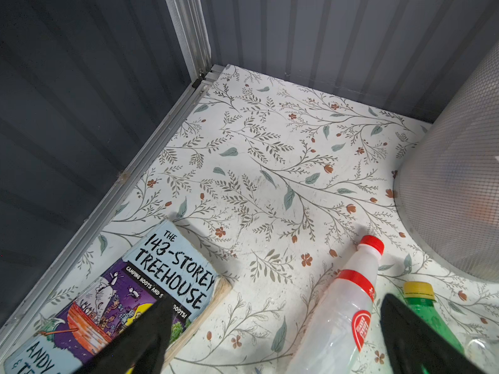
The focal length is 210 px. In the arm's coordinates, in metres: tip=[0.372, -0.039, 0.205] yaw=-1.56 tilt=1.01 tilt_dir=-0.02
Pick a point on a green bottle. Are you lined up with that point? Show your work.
Green bottle: at (426, 311)
Going straight down, the gripper lands at: (267, 317)
Offset right in the picture ≈ 0.176 m
Offset up in the picture ≈ 0.003 m
Picture right, in the arm's axes = (cos(yaw), sin(yaw)) = (cos(-1.56), sin(-1.56)) = (0.011, -1.000)
Picture up, in the arm's axes = (-sin(yaw), cos(yaw)) = (1.000, 0.011)
Move = offset right × picture right + offset up × picture up = 0.176 × (0.011, -1.000) + 0.003 × (1.000, 0.011) = (0.005, -0.176) m
Target = tip + move = (0.372, -0.039) + (0.005, -0.176) = (0.377, -0.215) m
Distance to move = √(0.005² + (-0.176)²) = 0.176 m
Lined up (within 0.02 m)? 0.176 ≥ 0.02, so no
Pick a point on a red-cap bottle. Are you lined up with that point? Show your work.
Red-cap bottle: at (349, 311)
Going straight down, the gripper lands at: (267, 317)
Offset right in the picture ≈ 0.086 m
Offset up in the picture ≈ 0.004 m
Picture right, in the arm's axes = (cos(yaw), sin(yaw)) = (cos(-1.56), sin(-1.56)) = (0.011, -1.000)
Picture up, in the arm's axes = (-sin(yaw), cos(yaw)) = (1.000, 0.011)
Move = offset right × picture right + offset up × picture up = 0.086 × (0.011, -1.000) + 0.004 × (1.000, 0.011) = (0.005, -0.086) m
Target = tip + move = (0.372, -0.039) + (0.005, -0.086) = (0.377, -0.125) m
Distance to move = √(0.005² + (-0.086)²) = 0.086 m
Lined up (within 0.02 m)? 0.086 ≥ 0.02, so no
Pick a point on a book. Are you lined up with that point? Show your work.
Book: at (131, 291)
Going straight down, the gripper lands at: (267, 317)
Offset right in the picture ≈ -0.158 m
Offset up in the picture ≈ 0.025 m
Picture right, in the arm's axes = (cos(yaw), sin(yaw)) = (cos(-1.56), sin(-1.56)) = (0.011, -1.000)
Picture up, in the arm's axes = (-sin(yaw), cos(yaw)) = (1.000, 0.011)
Move = offset right × picture right + offset up × picture up = -0.158 × (0.011, -1.000) + 0.025 × (1.000, 0.011) = (0.023, 0.158) m
Target = tip + move = (0.372, -0.039) + (0.023, 0.158) = (0.395, 0.119) m
Distance to move = √(0.023² + 0.158²) = 0.160 m
Lined up (within 0.02 m)? 0.160 ≥ 0.02, so no
